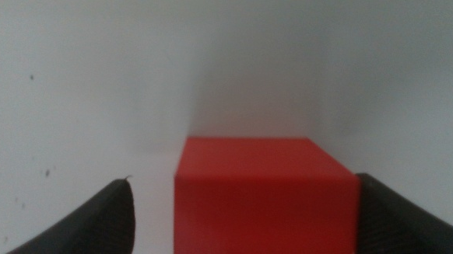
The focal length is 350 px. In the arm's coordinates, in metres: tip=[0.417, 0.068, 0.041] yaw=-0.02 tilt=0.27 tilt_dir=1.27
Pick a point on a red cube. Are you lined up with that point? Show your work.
Red cube: pixel (263, 196)
Going straight down, the gripper lands at: (242, 200)
Error right in the image ≈ 0.005 m
Error up in the image ≈ 0.007 m
Image right, in the arm's axes = (cos(yaw), sin(yaw)) = (cos(-0.02), sin(-0.02)) = (1.000, -0.020)
Image up, in the arm's axes = (-sin(yaw), cos(yaw)) = (0.020, 1.000)
Move = error right × image right + error up × image up = 0.005 × (1.000, -0.020) + 0.007 × (0.020, 1.000) = (0.005, 0.007) m
Goal = tip + move = (0.417, 0.068) + (0.005, 0.007) = (0.422, 0.075) m
Length of the move = √(0.005² + 0.007²) = 0.009 m
Lined up (within 0.02 m)? 0.009 < 0.02, so yes
